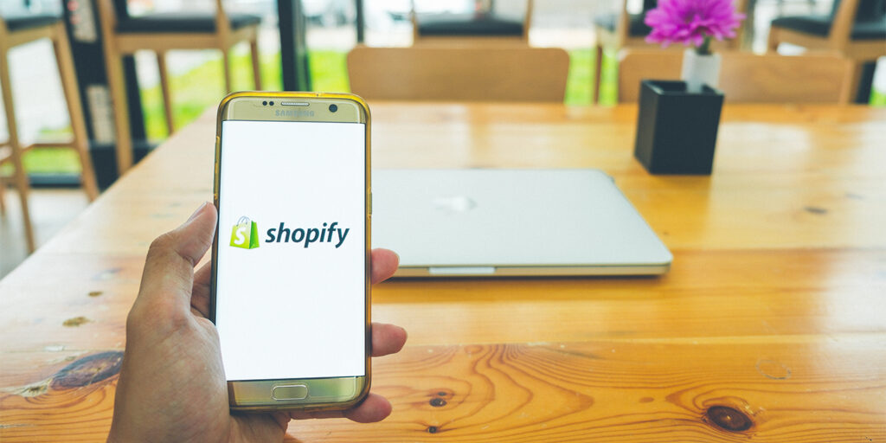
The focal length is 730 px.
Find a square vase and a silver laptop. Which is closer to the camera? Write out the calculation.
Square vase: at (677, 127), depth ≈ 71.1 cm
Silver laptop: at (510, 222), depth ≈ 56.2 cm
Depths: 56.2 < 71.1
Closer: silver laptop
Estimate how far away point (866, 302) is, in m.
0.51
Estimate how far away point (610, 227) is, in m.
0.55
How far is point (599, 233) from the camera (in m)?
0.55
